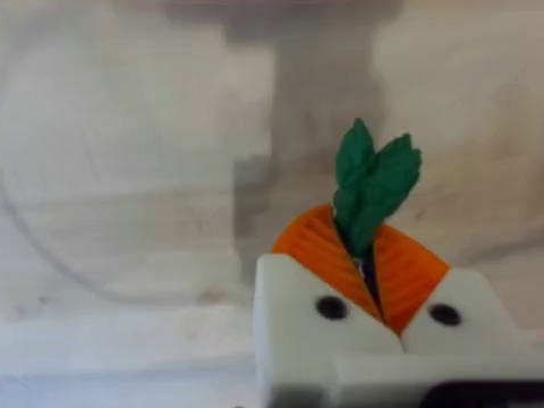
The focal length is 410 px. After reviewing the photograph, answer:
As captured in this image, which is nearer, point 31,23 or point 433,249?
point 31,23

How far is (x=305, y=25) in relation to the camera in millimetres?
250

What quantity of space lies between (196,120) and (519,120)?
0.21m

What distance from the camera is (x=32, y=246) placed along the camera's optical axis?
28.7cm

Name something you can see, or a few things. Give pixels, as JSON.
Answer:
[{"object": "vegetable", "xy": [374, 180]}]

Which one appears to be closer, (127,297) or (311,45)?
(311,45)

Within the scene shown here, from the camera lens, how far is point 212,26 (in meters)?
0.25

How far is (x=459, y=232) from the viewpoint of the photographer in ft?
1.01

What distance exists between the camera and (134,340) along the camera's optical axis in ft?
1.05

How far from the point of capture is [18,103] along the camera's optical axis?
0.25 meters

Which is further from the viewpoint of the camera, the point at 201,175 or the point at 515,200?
the point at 515,200

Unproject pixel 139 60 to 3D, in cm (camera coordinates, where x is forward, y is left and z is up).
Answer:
(25.0, 8.1, 8.8)

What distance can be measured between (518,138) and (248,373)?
262 millimetres

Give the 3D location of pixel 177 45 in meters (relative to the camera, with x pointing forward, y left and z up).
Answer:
(0.248, 0.058, 0.096)

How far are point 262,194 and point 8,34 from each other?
185 mm

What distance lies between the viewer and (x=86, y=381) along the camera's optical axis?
32.7cm

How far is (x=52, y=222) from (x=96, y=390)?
0.15 m

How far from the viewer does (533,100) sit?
0.915 ft
